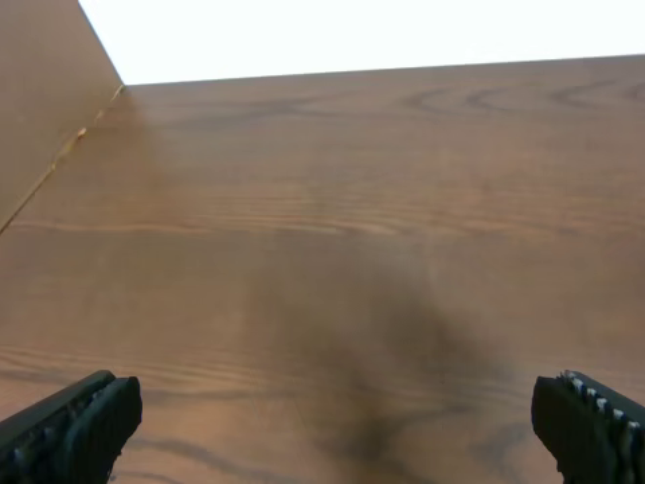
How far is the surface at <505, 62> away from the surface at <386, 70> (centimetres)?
18.1

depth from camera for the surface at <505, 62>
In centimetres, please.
64.9

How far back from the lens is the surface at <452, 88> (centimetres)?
62.8

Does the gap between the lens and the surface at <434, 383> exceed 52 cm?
nope

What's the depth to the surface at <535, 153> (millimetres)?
512

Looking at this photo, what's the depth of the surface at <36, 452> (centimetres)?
6.8

